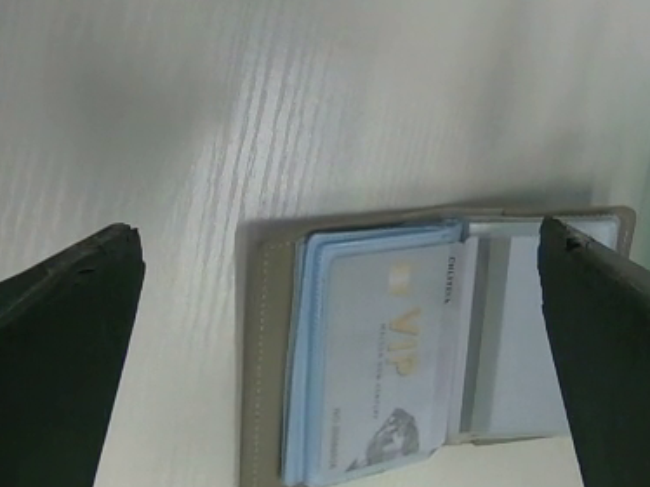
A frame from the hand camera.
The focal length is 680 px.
how much distance between gripper fingers and the open card holder at column 515, row 360
Report lengths in centimeters. Number only.
Answer: 15.5
Give the straight-line distance between the pale blue credit card at column 376, row 353 and the tool tip. Report lengths in centimeters. Number only.
Answer: 10.9
